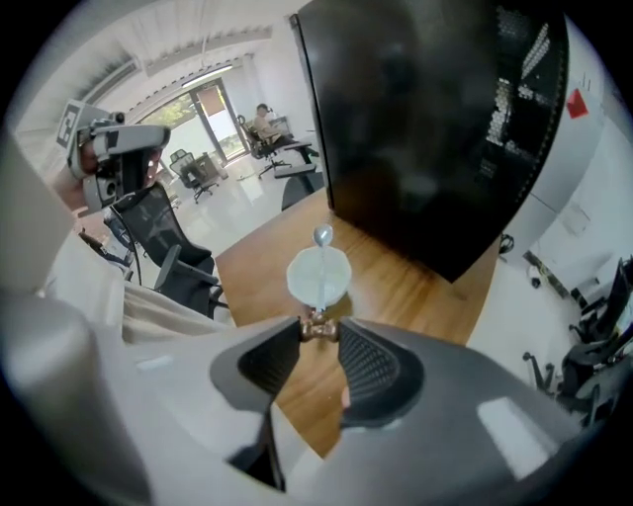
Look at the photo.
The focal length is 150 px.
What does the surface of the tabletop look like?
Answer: It has a warm brown wood grain.
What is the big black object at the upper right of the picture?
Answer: A large dark screen
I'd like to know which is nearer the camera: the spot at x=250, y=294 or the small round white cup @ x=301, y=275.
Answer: the small round white cup @ x=301, y=275
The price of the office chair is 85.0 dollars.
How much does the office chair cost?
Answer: The office chair costs 85.0 dollars.
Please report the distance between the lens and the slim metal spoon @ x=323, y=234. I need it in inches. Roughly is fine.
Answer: 6 inches
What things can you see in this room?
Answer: There is a wooden table with a pale bowl, a spoon, a big dark screen, black office chairs, a seated person and a gripper.
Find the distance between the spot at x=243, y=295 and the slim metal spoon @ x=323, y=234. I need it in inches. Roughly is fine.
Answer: 11 inches
